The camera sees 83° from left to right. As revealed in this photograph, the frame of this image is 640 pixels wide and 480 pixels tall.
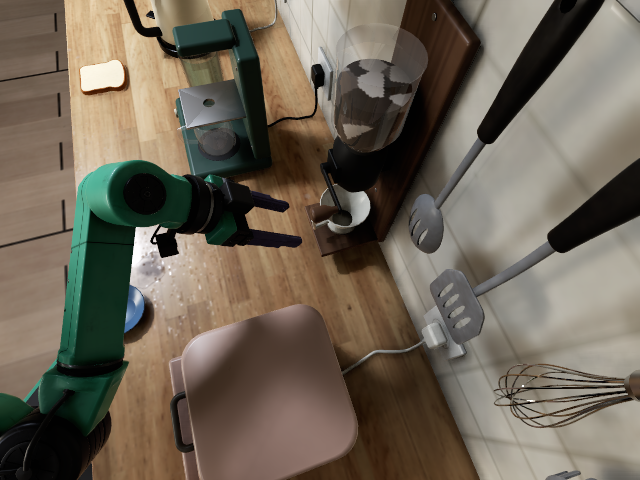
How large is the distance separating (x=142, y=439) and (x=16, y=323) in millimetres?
1386

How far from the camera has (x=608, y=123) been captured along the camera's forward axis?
0.256m

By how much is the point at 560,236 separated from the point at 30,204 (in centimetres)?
226.5

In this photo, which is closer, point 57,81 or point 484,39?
point 484,39

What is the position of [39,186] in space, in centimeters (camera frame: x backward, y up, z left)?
(-186.3, 27.6, 144.7)

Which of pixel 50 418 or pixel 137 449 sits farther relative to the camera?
pixel 137 449

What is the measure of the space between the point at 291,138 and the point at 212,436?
683 mm

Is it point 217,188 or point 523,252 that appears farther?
point 217,188

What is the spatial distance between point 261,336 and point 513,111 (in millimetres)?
433

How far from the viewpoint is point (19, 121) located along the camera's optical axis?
2034 millimetres

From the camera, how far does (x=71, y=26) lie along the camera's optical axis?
1057mm

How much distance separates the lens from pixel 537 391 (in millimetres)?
412

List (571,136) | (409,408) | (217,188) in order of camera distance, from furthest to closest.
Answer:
(409,408)
(217,188)
(571,136)

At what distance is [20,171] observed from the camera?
189.6 cm

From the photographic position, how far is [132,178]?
34.2 centimetres

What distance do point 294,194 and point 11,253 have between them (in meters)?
1.646

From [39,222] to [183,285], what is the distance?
1520 millimetres

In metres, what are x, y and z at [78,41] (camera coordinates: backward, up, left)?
(-1.032, 0.567, 0.690)

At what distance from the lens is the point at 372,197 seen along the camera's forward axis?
71.7 centimetres

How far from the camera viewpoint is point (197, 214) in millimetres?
398

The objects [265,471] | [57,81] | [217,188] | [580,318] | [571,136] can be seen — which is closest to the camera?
[571,136]

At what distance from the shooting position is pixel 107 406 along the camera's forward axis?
1.383ft

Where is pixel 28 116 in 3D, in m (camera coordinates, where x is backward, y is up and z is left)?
(-2.051, 0.701, 1.655)
